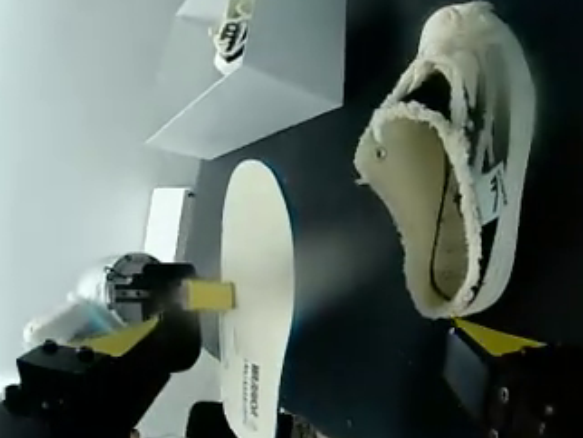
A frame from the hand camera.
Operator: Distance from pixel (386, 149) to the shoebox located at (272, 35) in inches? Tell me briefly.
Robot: Measured in 3D, the distance from the shoebox located at (272, 35) to pixel (386, 149) is 8.3 inches.
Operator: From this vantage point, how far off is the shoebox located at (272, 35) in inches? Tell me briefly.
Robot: The z-distance from the camera to the shoebox located at (272, 35) is 14.9 inches.
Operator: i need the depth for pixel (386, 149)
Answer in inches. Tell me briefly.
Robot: Pixel (386, 149) sits 10.3 inches from the camera.
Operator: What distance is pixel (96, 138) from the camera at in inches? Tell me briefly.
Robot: Pixel (96, 138) appears at a camera distance of 53.5 inches.
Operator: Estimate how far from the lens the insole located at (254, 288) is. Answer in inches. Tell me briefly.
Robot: In this image, the depth of the insole located at (254, 288) is roughly 10.6 inches.
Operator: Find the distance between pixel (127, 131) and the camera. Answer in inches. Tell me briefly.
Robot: From the lens, pixel (127, 131) is about 56.3 inches away.
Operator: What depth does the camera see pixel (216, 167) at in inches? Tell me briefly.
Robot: Seen from the camera, pixel (216, 167) lies at a depth of 27.6 inches.
